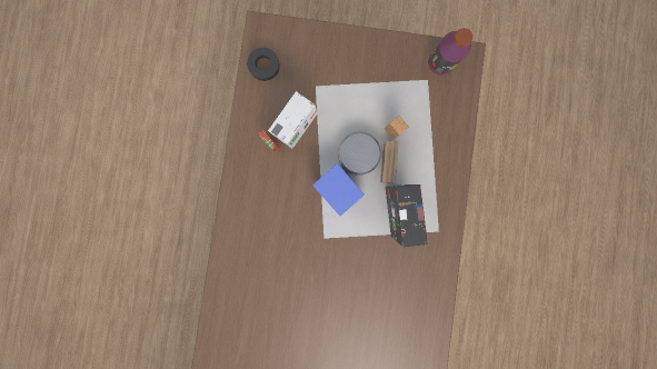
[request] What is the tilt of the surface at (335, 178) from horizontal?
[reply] 0 degrees.
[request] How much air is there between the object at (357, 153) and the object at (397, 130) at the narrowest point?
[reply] 0.031 m.
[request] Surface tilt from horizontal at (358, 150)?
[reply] 0 degrees.
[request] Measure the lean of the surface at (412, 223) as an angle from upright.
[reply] 90 degrees.
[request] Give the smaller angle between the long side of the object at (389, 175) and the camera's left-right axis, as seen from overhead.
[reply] 84 degrees.
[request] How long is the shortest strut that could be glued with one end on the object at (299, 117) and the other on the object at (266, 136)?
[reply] 0.008 m.
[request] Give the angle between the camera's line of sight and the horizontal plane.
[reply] 90 degrees.
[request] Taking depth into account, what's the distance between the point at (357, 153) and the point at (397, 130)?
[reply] 0.095 m.
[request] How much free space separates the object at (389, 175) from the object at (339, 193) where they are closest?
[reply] 0.044 m.
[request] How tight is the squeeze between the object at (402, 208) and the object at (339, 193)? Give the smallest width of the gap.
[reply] 0.048 m.
